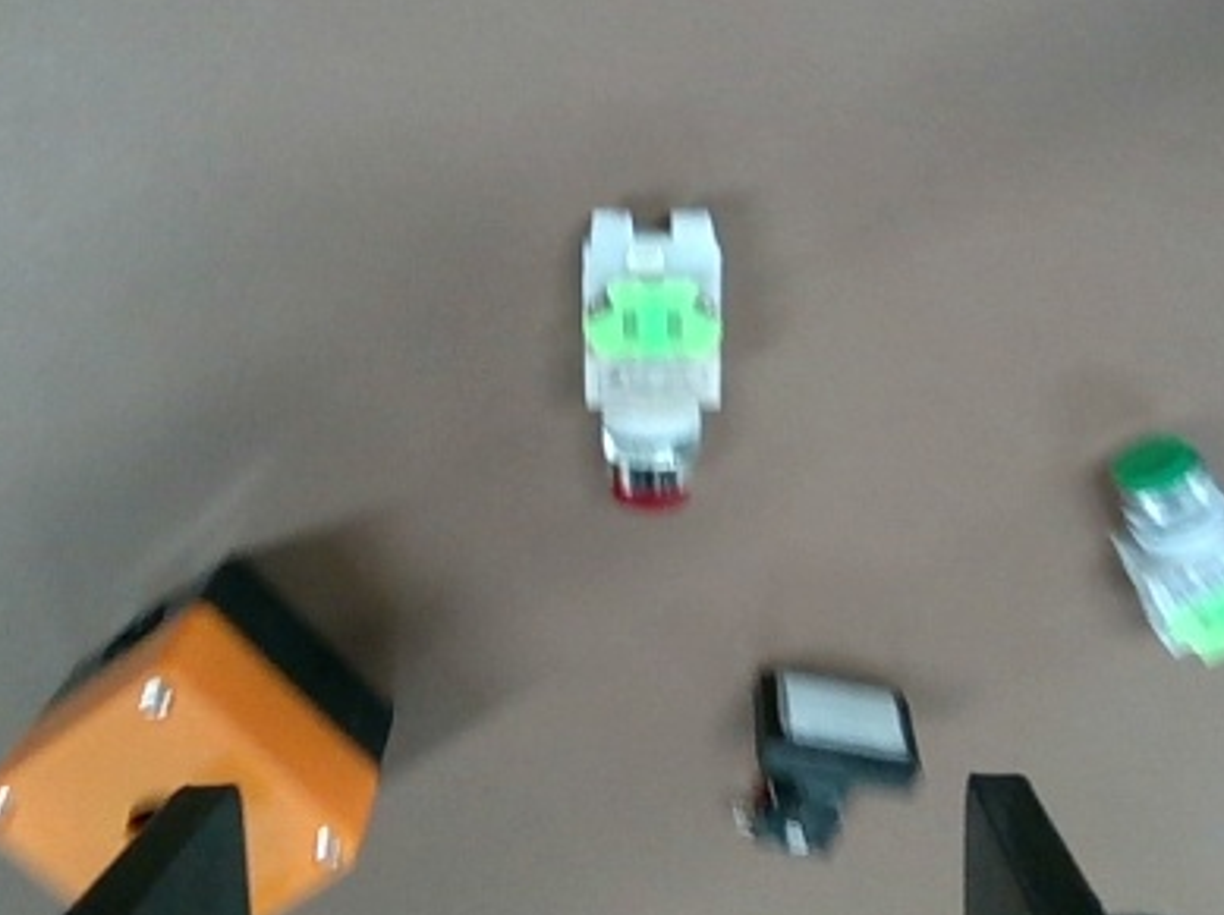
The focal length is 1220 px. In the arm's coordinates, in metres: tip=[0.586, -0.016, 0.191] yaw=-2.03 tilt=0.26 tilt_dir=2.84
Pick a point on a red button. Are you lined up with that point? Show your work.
Red button: pixel (656, 350)
Spot straight below the gripper: (624, 360)
Offset right in the picture ≈ 0.009 m
Offset up in the picture ≈ 0.002 m
Picture right, in the arm's axes = (cos(yaw), sin(yaw)) = (cos(-2.03), sin(-2.03)) = (-0.443, -0.896)
Picture up, in the arm's axes = (-sin(yaw), cos(yaw)) = (0.896, -0.443)
Move = offset right × picture right + offset up × picture up = 0.009 × (-0.443, -0.896) + 0.002 × (0.896, -0.443) = (-0.002, -0.009) m
New position = tip + move = (0.586, -0.016) + (-0.002, -0.009) = (0.584, -0.025) m
Length of the move = √((-0.002)² + (-0.009)²) = 0.009 m
Lined up (within 0.02 m)? 0.009 < 0.02, so yes
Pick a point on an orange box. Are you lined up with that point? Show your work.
Orange box: pixel (187, 746)
Spot straight below the gripper: (624, 360)
Offset right in the picture ≈ -0.117 m
Offset up in the picture ≈ -0.089 m
Picture right, in the arm's axes = (cos(yaw), sin(yaw)) = (cos(-2.03), sin(-2.03)) = (-0.443, -0.896)
Picture up, in the arm's axes = (-sin(yaw), cos(yaw)) = (0.896, -0.443)
Move = offset right × picture right + offset up × picture up = -0.117 × (-0.443, -0.896) + (-0.089) × (0.896, -0.443) = (-0.028, 0.144) m
New position = tip + move = (0.586, -0.016) + (-0.028, 0.144) = (0.558, 0.128) m
Length of the move = √((-0.028)² + 0.144²) = 0.147 m
Lined up (within 0.02 m)? 0.147 ≥ 0.02, so no
